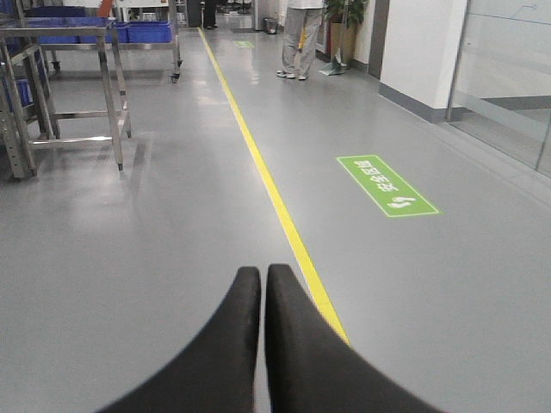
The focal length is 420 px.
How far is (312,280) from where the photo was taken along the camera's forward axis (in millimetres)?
1585

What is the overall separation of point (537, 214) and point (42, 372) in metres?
2.153

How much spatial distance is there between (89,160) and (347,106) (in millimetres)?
2208

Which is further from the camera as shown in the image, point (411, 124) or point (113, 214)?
point (411, 124)

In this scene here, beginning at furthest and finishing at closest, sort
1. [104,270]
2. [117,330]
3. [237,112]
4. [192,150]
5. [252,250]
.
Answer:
[237,112] > [192,150] > [252,250] > [104,270] > [117,330]

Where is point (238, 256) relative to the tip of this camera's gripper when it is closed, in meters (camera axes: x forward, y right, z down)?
(1.598, -0.104, 0.249)

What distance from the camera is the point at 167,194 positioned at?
2.202m

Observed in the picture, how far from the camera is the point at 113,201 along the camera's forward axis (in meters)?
2.138

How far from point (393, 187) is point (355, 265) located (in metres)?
0.788

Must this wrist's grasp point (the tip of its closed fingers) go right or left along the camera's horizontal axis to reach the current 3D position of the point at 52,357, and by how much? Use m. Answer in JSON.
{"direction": "left", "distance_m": 0.618}

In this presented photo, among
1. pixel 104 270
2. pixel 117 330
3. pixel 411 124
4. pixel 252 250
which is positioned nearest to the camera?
pixel 117 330

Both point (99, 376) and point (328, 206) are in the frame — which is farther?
point (328, 206)

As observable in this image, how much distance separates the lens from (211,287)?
154.7 centimetres

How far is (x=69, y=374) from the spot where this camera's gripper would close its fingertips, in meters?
1.306

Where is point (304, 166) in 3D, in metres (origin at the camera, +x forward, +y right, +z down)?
(2.563, 0.239, -0.129)

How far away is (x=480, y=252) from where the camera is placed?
1.771 m

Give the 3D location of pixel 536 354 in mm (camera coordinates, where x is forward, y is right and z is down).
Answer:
(1291, 821, 502)

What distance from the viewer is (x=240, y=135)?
3042mm

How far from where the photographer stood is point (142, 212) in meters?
2.038

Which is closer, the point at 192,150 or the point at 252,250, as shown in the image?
the point at 252,250

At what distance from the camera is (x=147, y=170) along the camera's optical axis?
247.7cm

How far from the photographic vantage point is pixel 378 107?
3723mm

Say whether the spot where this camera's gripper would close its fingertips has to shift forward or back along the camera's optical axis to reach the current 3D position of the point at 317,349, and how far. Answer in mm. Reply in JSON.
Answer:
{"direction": "back", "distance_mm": 44}

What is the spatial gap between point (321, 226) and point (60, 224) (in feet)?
3.858

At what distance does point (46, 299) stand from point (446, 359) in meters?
1.310

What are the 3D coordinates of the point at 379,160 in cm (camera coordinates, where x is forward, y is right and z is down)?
(266.3, 71.5, -17.1)

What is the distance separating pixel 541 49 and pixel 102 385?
2.771 m
